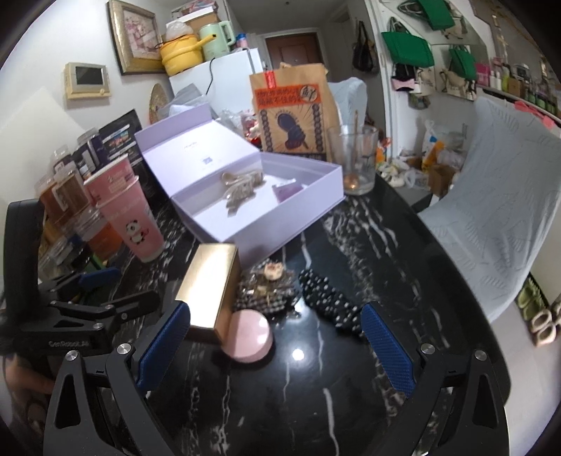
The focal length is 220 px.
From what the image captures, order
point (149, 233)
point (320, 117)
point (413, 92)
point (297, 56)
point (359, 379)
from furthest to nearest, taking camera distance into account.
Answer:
point (297, 56) > point (413, 92) > point (320, 117) > point (149, 233) > point (359, 379)

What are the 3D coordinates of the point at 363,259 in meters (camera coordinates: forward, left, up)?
(0.244, -0.105, -0.023)

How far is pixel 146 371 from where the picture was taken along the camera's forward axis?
61 mm

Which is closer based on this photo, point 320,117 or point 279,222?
point 279,222

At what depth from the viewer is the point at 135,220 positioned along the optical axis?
284mm

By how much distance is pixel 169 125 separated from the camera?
0.46m

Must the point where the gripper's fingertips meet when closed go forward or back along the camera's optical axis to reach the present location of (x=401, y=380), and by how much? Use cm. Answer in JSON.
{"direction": "back", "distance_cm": 6.8}

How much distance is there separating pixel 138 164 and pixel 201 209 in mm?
246

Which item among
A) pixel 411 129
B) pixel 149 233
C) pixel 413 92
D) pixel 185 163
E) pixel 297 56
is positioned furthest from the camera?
pixel 297 56

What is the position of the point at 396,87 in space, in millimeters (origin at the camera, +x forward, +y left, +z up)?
(1302, -1035, 1310)

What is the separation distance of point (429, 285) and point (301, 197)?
0.638ft

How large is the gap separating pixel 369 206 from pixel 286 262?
166mm

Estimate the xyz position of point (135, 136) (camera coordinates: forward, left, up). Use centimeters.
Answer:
(41.9, 36.1, 26.4)

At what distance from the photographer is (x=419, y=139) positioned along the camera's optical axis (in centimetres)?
165.1

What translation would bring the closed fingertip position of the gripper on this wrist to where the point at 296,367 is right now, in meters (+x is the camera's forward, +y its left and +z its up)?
(0.037, -0.017, -0.077)

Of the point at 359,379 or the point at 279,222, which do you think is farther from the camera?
the point at 279,222

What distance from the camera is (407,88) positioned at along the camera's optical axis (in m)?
1.26

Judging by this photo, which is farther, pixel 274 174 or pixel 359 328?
pixel 274 174

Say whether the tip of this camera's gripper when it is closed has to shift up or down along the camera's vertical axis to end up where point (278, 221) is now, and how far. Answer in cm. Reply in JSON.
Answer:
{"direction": "up", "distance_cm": 5.9}

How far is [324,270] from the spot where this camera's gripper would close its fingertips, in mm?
129

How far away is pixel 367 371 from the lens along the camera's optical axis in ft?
0.48

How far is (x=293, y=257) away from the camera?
0.890ft

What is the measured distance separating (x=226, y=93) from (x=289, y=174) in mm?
872

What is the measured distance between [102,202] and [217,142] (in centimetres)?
31.1

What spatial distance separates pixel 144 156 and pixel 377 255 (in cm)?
54.1

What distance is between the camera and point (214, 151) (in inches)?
17.73

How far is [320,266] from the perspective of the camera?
9.92 inches
